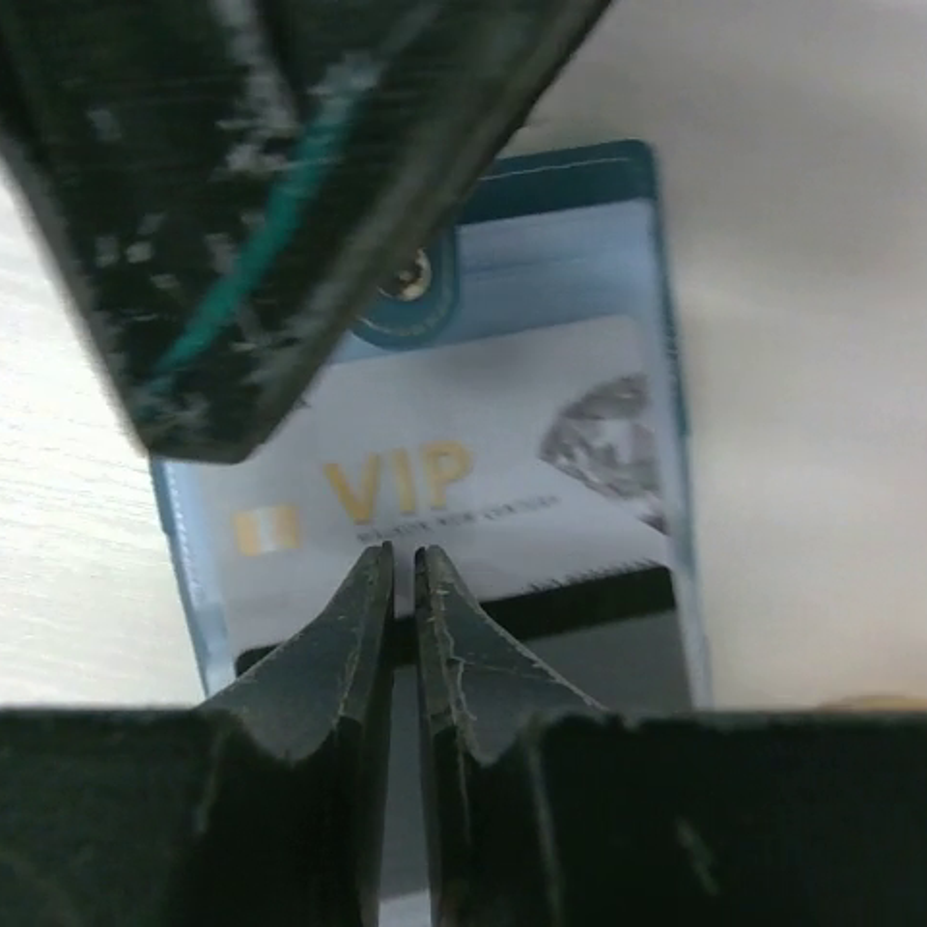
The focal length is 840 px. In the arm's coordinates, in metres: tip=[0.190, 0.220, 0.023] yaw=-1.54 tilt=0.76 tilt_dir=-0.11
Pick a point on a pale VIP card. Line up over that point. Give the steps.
Pale VIP card: pixel (468, 445)
Going straight down, the gripper lands at: (391, 538)
Offset right in the picture ≈ 0.013 m
Offset up in the picture ≈ 0.020 m
Picture right, in the arm's axes = (cos(yaw), sin(yaw)) = (cos(-1.54), sin(-1.54)) = (0.031, -1.000)
Picture up, in the arm's axes = (-sin(yaw), cos(yaw)) = (1.000, 0.031)
Move = offset right × picture right + offset up × picture up = 0.013 × (0.031, -1.000) + 0.020 × (1.000, 0.031) = (0.020, -0.012) m
Goal = tip + move = (0.190, 0.220) + (0.020, -0.012) = (0.210, 0.208) m
Distance to move = √(0.020² + (-0.012)²) = 0.023 m
Lined up before the move (within 0.02 m)? 0.023 ≥ 0.02, so no
